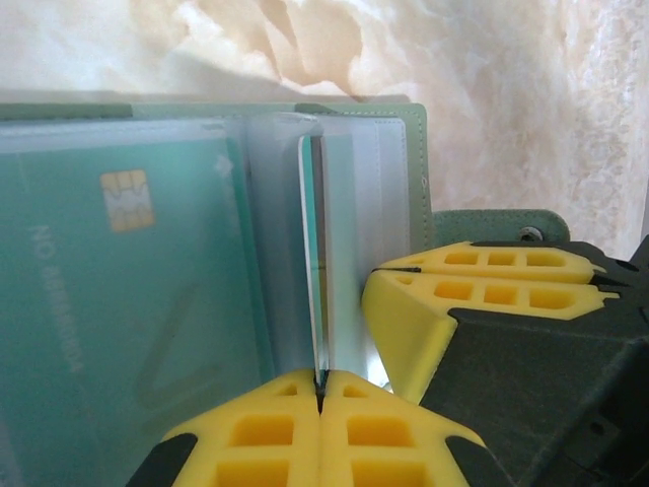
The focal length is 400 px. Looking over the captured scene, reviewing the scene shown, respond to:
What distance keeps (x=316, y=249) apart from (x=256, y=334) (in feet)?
0.09

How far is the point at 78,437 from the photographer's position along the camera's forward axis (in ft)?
0.25

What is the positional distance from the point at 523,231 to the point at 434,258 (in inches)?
1.54

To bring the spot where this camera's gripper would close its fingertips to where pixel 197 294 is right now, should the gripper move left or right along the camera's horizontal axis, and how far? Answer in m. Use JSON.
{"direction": "left", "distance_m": 0.027}

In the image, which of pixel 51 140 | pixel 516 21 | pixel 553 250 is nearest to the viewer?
pixel 51 140

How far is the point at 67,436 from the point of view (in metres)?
0.07

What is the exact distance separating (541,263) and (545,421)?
0.05 meters

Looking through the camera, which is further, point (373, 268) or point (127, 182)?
point (373, 268)

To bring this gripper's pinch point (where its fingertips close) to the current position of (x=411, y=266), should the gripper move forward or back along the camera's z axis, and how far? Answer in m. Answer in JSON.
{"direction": "forward", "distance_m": 0.032}

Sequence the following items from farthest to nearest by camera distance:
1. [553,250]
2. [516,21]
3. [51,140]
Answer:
1. [516,21]
2. [553,250]
3. [51,140]

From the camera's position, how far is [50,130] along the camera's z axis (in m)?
0.07

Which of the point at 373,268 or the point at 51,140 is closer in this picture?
the point at 51,140

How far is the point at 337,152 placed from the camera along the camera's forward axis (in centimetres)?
11.1

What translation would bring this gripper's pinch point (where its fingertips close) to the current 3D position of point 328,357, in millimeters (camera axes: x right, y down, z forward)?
(2, -3, 21)

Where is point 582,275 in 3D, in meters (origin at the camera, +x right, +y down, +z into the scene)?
(0.072, 0.008, 0.108)

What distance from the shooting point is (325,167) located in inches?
4.24

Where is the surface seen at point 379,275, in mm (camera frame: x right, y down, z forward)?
(19, 9, 122)

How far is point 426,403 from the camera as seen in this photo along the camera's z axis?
0.350ft

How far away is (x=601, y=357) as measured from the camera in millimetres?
82

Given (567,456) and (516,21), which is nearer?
(567,456)

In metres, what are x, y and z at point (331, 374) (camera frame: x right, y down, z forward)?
(0.003, 0.028, 0.087)

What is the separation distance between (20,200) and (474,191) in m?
0.18

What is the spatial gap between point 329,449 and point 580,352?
2.35 inches

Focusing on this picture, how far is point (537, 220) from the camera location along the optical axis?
5.48 inches

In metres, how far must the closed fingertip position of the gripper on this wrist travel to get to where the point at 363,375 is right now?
0.04

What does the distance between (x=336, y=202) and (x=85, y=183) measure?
0.205 feet

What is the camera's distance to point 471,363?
0.318 ft
